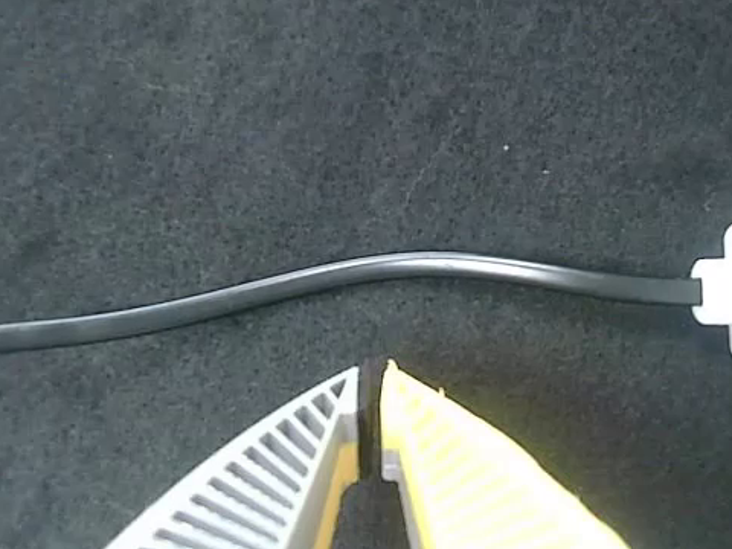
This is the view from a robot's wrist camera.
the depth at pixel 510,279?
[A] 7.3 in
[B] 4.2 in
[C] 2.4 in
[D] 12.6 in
B
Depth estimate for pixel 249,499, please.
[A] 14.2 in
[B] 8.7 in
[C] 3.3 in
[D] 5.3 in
C
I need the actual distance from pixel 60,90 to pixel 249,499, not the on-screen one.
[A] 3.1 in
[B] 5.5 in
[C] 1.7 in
A
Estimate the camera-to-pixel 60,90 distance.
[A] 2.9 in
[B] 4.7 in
B
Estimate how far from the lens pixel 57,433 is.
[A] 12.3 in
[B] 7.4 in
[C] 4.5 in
C
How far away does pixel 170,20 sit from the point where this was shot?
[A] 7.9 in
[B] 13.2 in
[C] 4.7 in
C
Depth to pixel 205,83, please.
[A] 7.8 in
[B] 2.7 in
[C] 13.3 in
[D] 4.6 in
D
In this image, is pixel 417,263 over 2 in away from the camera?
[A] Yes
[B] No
A
